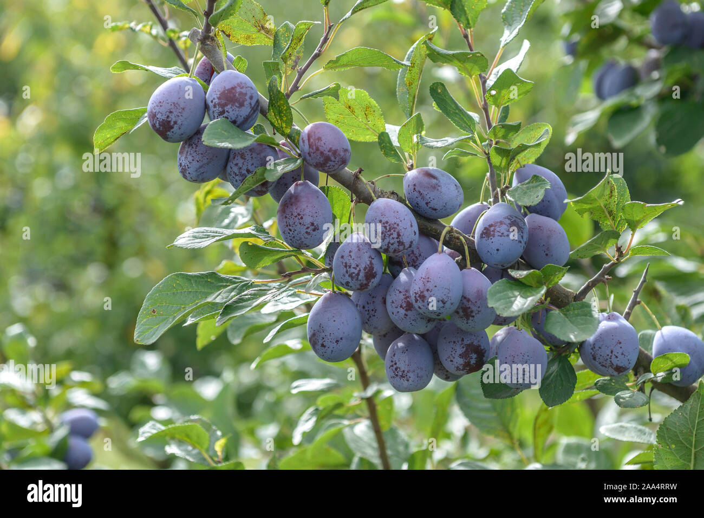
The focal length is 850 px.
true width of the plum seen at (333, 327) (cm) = 3
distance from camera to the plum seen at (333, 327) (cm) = 45
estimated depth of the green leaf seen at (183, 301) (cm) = 46
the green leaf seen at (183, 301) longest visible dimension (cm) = 7
